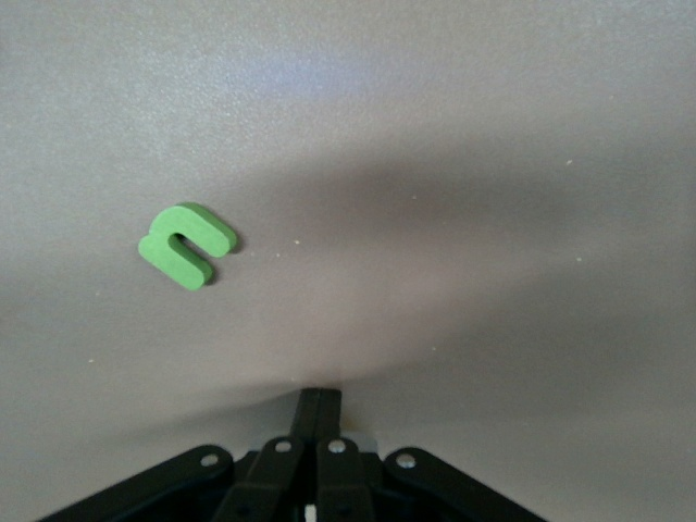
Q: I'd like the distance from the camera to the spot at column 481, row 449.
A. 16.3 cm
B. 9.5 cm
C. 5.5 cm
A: A
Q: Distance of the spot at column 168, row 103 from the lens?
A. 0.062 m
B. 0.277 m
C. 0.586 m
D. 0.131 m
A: D
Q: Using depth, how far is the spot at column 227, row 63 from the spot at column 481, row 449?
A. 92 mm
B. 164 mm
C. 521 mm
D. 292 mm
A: B
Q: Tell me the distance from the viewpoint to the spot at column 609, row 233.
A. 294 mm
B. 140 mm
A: B
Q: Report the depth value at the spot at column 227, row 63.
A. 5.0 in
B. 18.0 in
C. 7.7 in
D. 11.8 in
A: A
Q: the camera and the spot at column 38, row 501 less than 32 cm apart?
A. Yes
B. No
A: A
